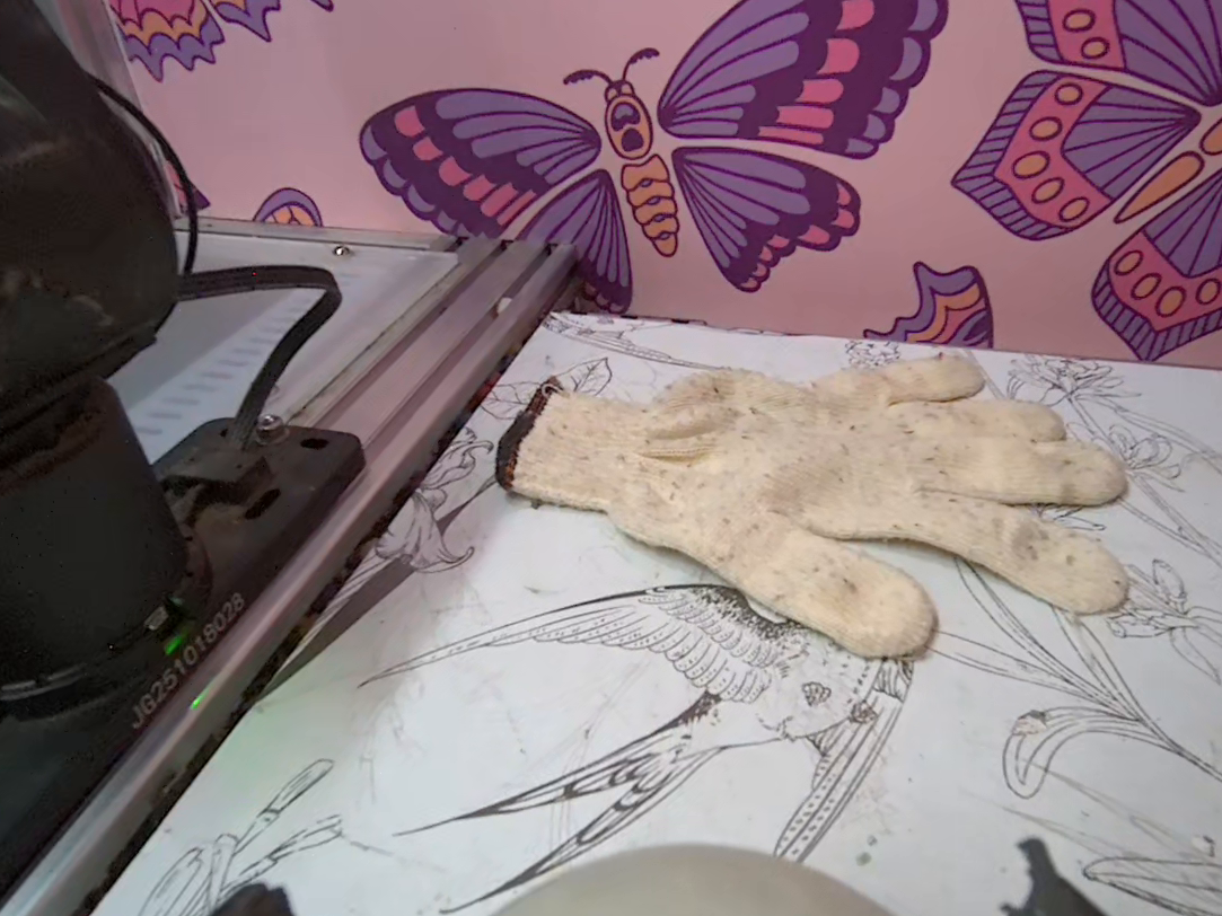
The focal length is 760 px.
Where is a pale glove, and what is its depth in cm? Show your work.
Position in the image: (753, 472)
Endpoints: (617, 525), (1119, 493)
Size in pixels = sqrt((1119 - 617)^2 + (525 - 493)^2) = 503 px
True size: about 17.5 cm
Distance = focal length * true size / size in pixels = 760 * 17.5 / 503 = 26.4 cm
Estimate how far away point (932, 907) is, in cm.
16.4
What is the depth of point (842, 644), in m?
0.218
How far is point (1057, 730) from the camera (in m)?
0.197
